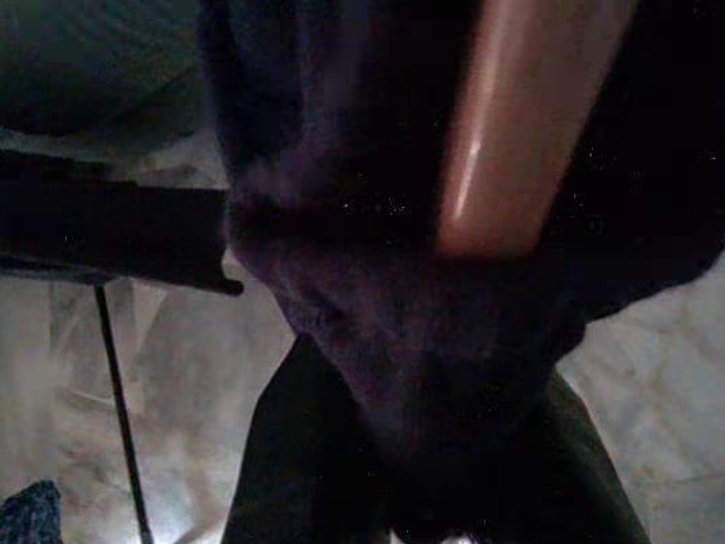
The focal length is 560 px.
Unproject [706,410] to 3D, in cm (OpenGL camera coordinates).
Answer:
(35.3, -14.2, -55.5)

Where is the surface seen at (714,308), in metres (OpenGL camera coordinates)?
(0.362, -0.037, -0.554)

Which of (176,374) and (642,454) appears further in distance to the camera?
(176,374)

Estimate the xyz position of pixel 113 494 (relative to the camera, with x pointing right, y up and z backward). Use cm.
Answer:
(-43.4, -38.8, -97.0)

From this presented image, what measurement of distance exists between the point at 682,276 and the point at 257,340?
80.2 centimetres

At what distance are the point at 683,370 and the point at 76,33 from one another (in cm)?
66.9

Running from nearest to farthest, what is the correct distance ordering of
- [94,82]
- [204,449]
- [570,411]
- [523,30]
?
1. [523,30]
2. [570,411]
3. [94,82]
4. [204,449]

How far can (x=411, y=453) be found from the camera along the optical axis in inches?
2.31

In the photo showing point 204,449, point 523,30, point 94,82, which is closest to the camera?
point 523,30

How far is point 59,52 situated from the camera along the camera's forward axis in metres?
0.493

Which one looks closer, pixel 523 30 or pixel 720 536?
pixel 523 30

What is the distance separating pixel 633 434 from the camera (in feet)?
1.933

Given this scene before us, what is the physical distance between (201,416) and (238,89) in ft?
2.937

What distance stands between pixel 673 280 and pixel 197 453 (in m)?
0.928

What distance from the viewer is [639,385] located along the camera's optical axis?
1.929 feet

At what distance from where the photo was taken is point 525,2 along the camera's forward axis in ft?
0.141

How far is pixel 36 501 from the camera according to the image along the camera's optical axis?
45.8 centimetres

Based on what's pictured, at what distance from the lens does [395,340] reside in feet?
0.175

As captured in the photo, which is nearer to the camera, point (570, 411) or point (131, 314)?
point (570, 411)

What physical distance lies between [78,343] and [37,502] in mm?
622

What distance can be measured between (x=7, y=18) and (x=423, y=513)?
0.556m

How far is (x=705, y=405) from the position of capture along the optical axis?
21.91 inches

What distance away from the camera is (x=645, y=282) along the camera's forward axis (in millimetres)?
55
